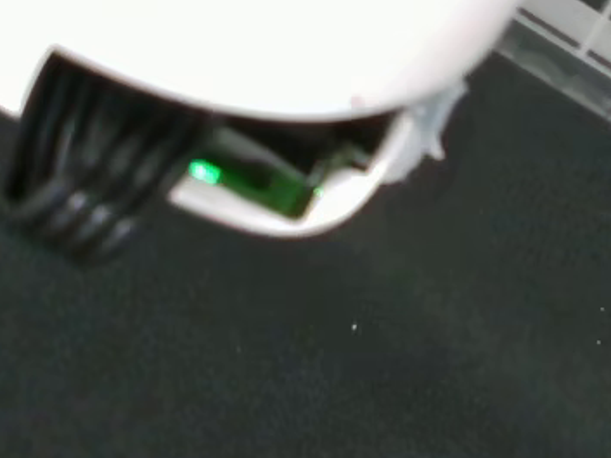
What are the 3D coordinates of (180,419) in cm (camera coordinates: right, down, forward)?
(-2.7, 4.2, 23.6)

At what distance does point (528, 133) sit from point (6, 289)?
12.4 centimetres

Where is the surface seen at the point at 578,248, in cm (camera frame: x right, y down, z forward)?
(6.5, 0.5, 24.7)

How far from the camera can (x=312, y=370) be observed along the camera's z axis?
0.240m

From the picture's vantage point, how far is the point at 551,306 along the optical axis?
9.65 inches

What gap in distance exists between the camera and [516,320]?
0.244 m

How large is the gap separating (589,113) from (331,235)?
0.228ft

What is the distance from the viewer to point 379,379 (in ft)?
0.789

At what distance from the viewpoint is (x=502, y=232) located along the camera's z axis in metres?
0.247

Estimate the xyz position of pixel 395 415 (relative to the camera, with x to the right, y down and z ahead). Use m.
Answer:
(0.020, 0.043, 0.239)

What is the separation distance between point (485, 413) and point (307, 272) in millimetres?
53

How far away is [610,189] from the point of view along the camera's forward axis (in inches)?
9.84

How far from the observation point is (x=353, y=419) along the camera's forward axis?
23.9cm

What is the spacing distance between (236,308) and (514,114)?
81mm

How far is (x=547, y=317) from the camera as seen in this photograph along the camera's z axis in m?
0.245

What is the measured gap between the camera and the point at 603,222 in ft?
0.816

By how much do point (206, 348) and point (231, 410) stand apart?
0.015 m

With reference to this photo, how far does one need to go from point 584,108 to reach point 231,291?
0.312 ft
